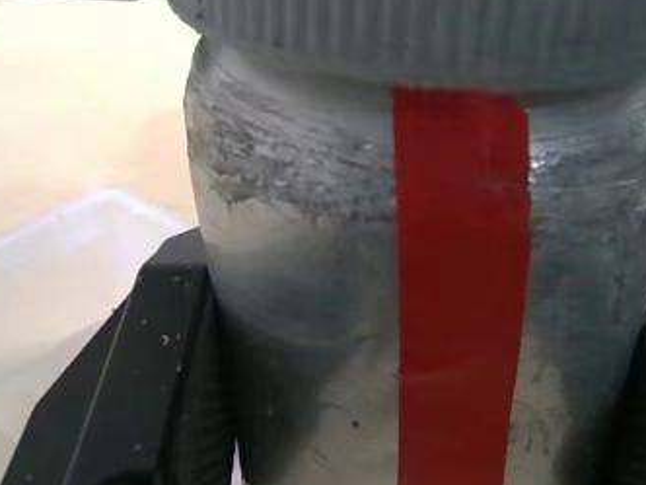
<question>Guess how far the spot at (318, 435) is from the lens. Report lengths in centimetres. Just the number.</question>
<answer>7.2</answer>
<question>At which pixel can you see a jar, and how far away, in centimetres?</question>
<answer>(444, 312), 6.1 cm</answer>
